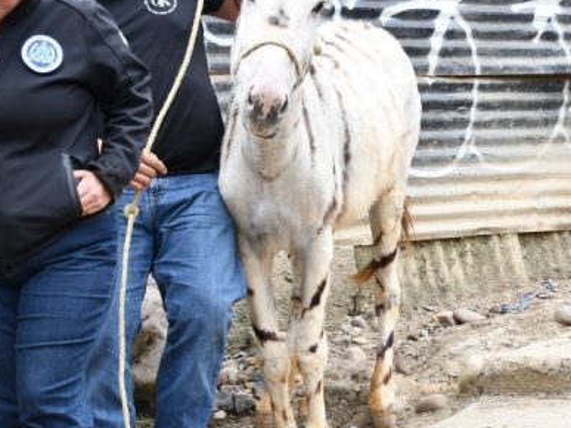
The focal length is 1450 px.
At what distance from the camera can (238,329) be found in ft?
22.1

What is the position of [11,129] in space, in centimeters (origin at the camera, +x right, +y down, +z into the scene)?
(-75, -23, 408)

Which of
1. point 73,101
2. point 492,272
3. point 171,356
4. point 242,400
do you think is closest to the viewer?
point 73,101

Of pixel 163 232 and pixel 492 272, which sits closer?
pixel 163 232

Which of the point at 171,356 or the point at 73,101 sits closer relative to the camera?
the point at 73,101

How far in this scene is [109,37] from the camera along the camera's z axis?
425 centimetres

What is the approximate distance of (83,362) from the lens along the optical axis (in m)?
4.27

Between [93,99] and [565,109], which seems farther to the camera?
[565,109]

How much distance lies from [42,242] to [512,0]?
165 inches

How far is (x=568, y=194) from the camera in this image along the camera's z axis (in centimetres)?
791

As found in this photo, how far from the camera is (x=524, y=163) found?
7.72 meters

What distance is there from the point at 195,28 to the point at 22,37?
0.94 m

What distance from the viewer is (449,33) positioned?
7.43 meters

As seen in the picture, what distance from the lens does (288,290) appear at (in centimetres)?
692

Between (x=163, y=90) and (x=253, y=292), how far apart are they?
813mm

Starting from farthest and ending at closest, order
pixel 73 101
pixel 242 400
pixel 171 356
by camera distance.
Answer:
pixel 242 400 → pixel 171 356 → pixel 73 101

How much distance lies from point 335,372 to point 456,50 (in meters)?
1.85

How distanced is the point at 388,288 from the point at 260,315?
1121 millimetres

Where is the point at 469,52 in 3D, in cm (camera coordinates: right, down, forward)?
(95, -84, 749)

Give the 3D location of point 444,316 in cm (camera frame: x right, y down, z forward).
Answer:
(80, 51, 724)

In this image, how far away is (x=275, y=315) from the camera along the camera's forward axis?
17.7 feet

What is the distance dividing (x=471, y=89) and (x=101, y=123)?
358 centimetres

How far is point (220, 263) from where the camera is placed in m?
5.10
